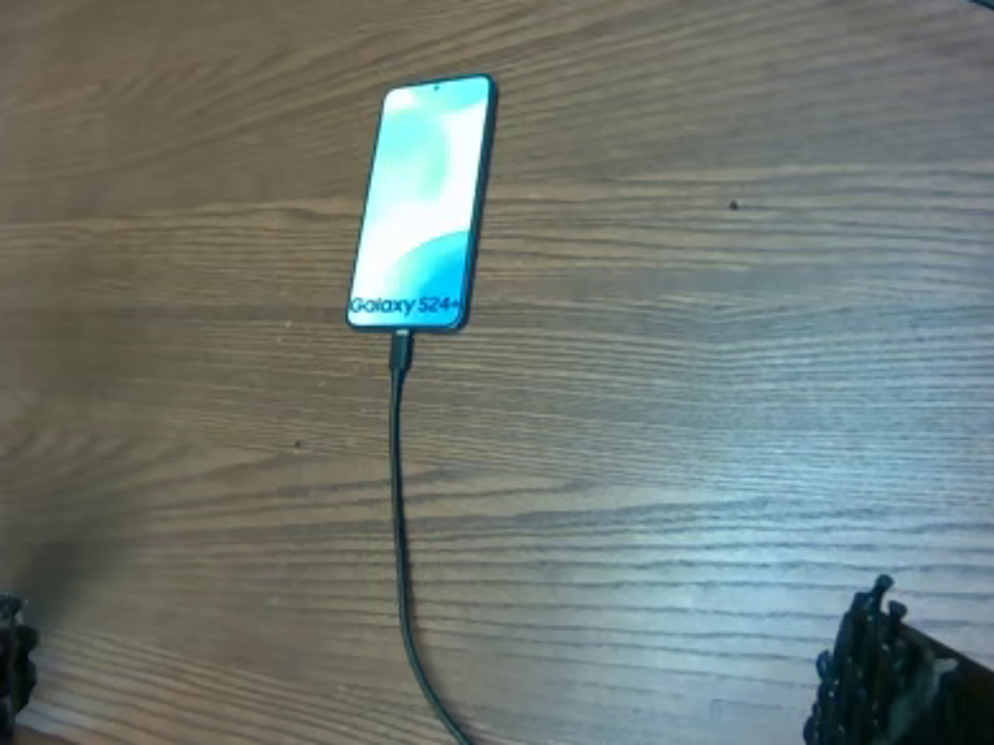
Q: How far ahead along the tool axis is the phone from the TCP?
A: About 42.4 centimeters
